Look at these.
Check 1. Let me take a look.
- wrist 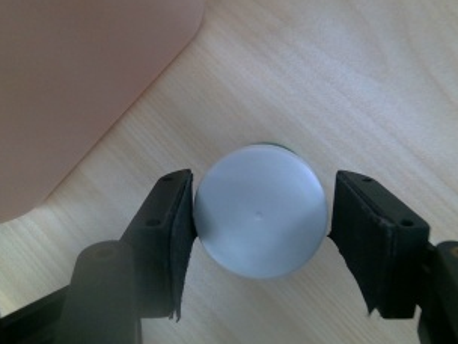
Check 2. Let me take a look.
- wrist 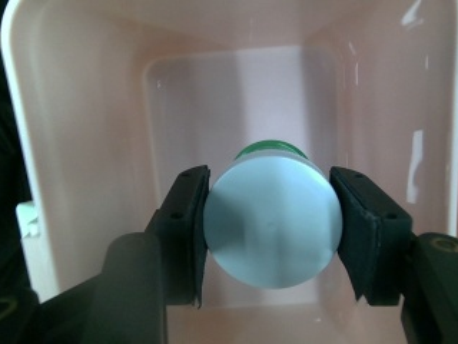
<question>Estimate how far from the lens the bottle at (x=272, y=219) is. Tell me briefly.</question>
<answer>Approximately 0.084 m.</answer>
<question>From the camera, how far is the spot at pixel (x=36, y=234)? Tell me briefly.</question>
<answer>About 0.122 m from the camera.</answer>
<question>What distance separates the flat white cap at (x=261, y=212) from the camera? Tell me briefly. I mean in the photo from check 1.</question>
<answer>The flat white cap at (x=261, y=212) sits about 0.081 m away.</answer>
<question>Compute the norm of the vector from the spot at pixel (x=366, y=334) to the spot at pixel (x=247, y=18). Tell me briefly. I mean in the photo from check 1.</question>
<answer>Looks like 0.155 m.</answer>
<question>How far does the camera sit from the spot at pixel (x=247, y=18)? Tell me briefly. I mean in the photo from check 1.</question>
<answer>Estimated at 0.144 m.</answer>
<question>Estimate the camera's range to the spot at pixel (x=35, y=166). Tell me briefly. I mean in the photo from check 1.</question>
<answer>It's 0.126 m away.</answer>
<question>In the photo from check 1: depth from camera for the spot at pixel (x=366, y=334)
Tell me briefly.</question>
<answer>0.153 m.</answer>
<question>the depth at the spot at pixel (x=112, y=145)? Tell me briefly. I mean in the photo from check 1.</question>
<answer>It's roughly 0.161 m from the lens.</answer>
